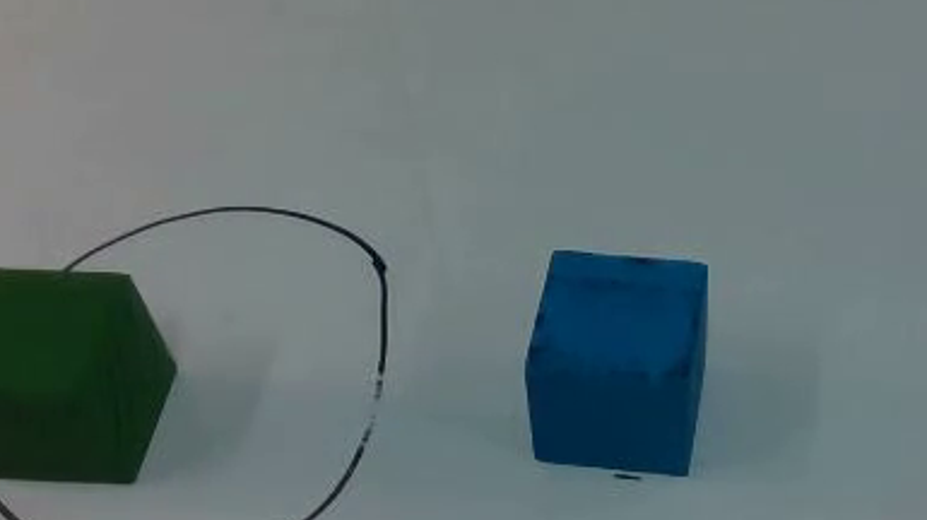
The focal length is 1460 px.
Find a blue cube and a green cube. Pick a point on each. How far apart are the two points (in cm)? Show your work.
Blue cube: pixel (617, 362), depth ≈ 43.5 cm
Green cube: pixel (46, 381), depth ≈ 44.2 cm
Gap in the image plane ≈ 17.1 cm
Depth gap = 44.2 − 43.5 = 0.7 cm
Total distance = √(gap in the image plane² + depth gap²) = √(17.1² + 0.7²) = 17.1 cm
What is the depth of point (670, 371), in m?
0.432
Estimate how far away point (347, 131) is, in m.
0.588
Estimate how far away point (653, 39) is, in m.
0.616
